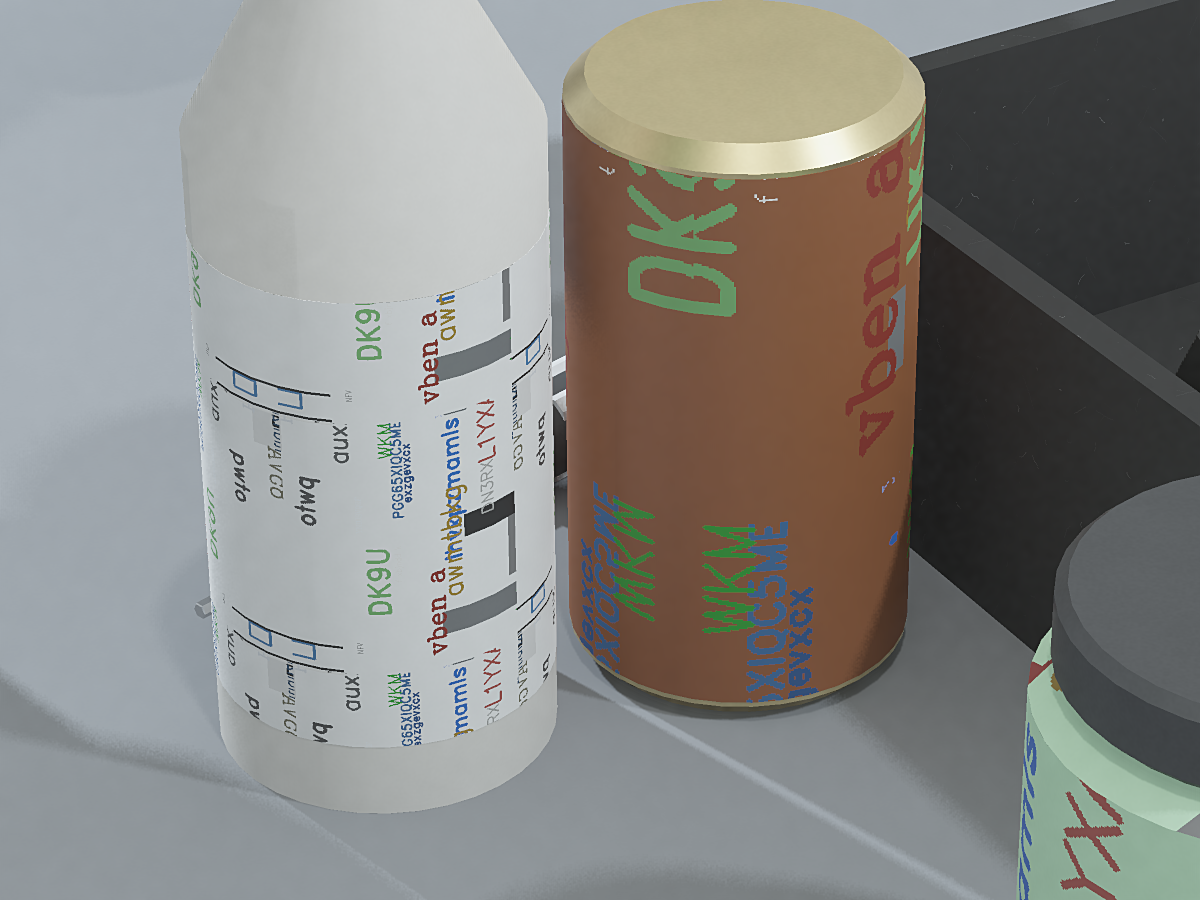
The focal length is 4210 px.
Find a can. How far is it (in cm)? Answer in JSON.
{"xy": [741, 349], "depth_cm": 75.7}
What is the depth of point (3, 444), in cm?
88.8
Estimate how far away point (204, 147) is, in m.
0.724
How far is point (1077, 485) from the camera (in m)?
0.789
